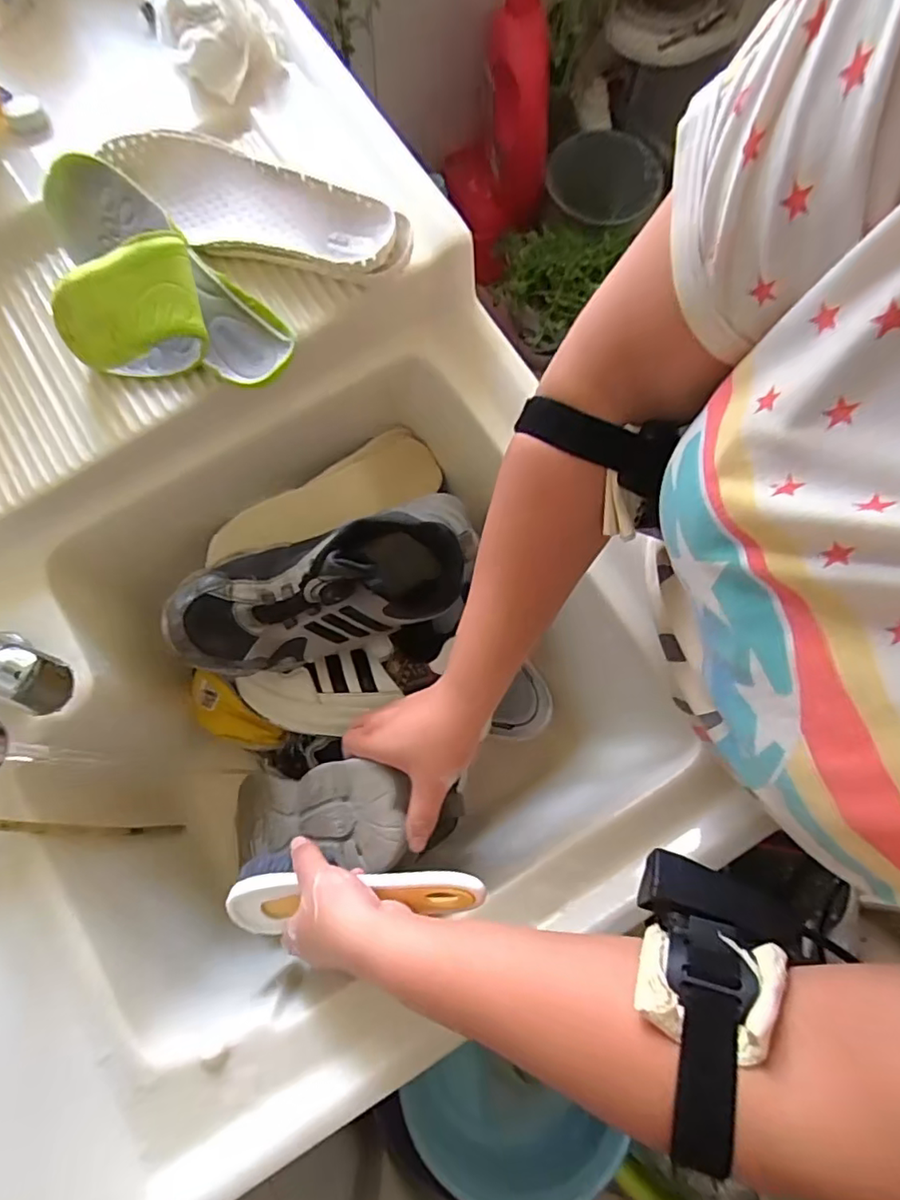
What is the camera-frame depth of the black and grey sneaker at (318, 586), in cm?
45.8
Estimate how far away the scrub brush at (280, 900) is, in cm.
39.2
